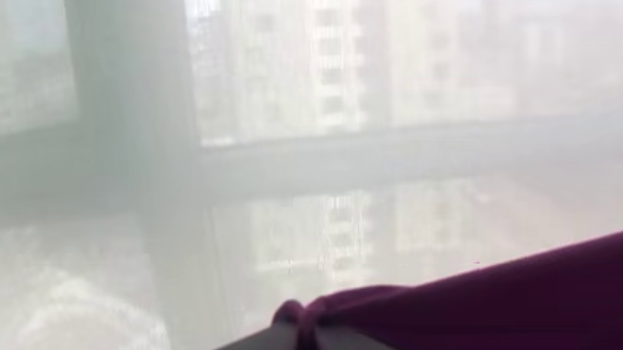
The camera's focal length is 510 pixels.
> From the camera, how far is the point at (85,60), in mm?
484 mm
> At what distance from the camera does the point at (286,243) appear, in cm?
57.0 cm
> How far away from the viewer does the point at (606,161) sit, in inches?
23.5 in
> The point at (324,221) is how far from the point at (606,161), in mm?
388 mm
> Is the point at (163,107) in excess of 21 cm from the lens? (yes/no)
Yes
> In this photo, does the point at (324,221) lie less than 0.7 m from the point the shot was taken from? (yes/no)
Yes
